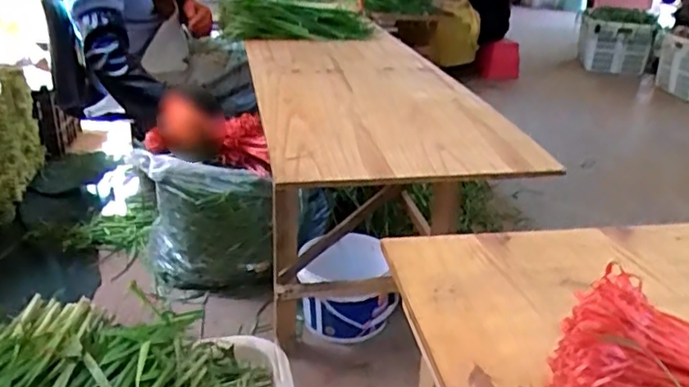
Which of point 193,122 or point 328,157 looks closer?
point 328,157

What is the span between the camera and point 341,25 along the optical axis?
192.0 cm

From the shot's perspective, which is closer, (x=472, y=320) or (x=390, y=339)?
(x=472, y=320)

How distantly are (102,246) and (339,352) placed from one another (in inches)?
32.93

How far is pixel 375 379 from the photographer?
4.369 ft

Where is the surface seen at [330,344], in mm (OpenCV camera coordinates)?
(-33, 367, 1495)

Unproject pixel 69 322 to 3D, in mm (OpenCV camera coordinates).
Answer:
(-316, 148, 709)

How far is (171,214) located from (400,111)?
0.766 metres

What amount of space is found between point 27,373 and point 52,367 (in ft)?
0.077

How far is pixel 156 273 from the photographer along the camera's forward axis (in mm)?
1737

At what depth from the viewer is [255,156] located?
1.581 m

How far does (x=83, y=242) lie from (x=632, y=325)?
67.77 inches

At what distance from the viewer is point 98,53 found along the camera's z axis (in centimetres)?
165.1

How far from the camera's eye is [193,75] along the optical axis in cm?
195.0

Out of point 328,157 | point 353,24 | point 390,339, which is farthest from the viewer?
point 353,24

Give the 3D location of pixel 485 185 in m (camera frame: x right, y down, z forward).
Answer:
(0.518, -0.029, 2.272)

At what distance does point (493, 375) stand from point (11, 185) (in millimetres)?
1903

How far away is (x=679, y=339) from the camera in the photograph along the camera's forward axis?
466mm

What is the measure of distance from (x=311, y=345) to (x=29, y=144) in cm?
141.6

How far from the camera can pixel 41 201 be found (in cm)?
217.0

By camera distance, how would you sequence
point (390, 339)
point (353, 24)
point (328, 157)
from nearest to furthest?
point (328, 157) → point (390, 339) → point (353, 24)

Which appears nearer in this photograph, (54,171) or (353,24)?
(353,24)

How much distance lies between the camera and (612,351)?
44.4 centimetres
